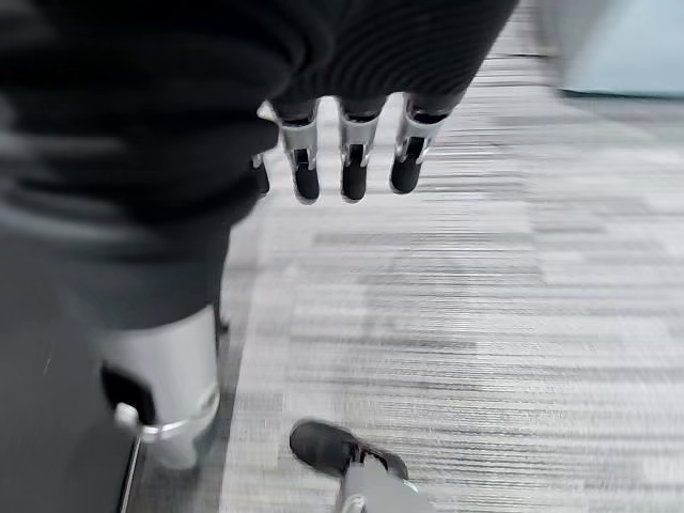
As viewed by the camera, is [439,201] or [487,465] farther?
[439,201]

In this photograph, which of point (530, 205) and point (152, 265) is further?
point (530, 205)

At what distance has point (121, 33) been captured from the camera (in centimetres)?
3.7

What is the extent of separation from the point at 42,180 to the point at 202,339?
0.12 m

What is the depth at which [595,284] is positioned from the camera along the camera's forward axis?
0.58m

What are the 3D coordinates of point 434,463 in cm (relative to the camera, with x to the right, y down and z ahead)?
(16.5, 28.8, 50.7)

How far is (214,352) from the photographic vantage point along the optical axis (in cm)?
18.6

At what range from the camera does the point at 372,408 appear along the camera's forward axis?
545mm

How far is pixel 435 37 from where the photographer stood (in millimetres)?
61

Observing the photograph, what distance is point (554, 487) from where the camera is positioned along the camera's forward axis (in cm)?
47.9

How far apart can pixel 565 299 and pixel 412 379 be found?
11.91 inches

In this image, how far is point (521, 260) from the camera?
61.6 centimetres

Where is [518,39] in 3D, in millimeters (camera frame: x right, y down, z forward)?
(477, -574, 826)

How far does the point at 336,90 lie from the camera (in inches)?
2.90

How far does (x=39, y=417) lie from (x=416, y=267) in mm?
555

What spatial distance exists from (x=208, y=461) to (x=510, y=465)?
0.46 meters

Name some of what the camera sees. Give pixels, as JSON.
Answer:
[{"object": "floor", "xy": [461, 322]}]

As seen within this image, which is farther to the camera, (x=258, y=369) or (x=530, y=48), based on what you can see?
(x=530, y=48)
